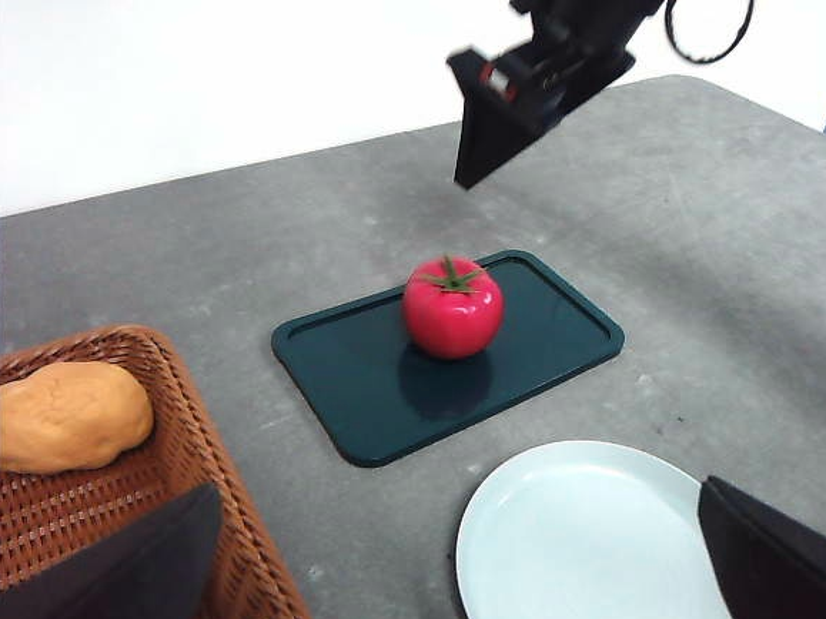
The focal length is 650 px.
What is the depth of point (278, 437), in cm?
45.9
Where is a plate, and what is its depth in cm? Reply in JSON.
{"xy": [584, 569], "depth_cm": 39.9}
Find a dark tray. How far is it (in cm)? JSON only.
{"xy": [387, 400], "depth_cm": 48.8}
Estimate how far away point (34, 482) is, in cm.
40.2
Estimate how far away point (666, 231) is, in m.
0.723
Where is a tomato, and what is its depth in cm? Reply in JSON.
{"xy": [450, 303], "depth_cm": 49.0}
